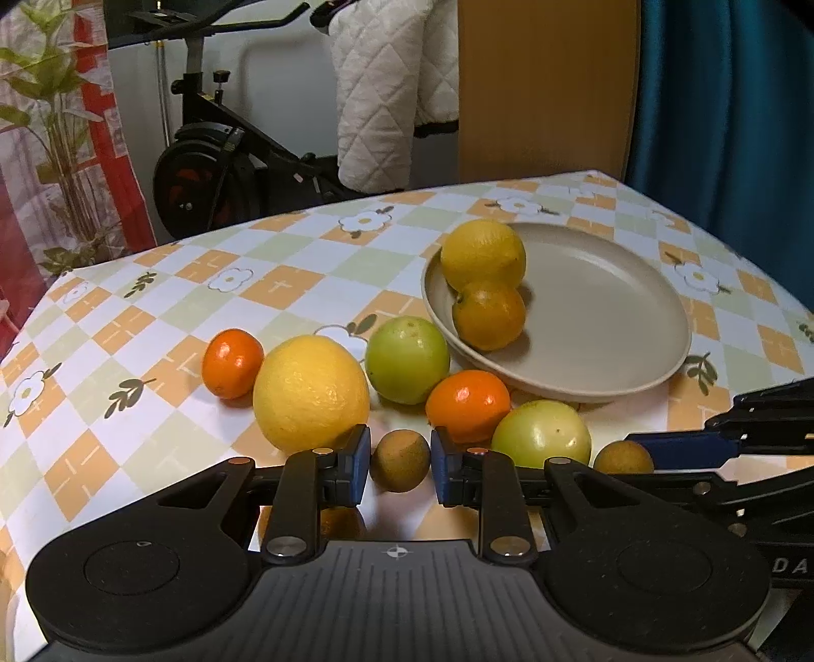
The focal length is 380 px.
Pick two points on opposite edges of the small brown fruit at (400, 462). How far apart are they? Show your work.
Actual size ≈ 2.7 cm
Opposite edges: (400, 429), (400, 493)
Size in the image = 493 - 429 = 64 px
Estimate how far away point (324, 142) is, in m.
1.19
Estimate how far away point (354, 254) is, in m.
0.34
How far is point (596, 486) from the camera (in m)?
0.08
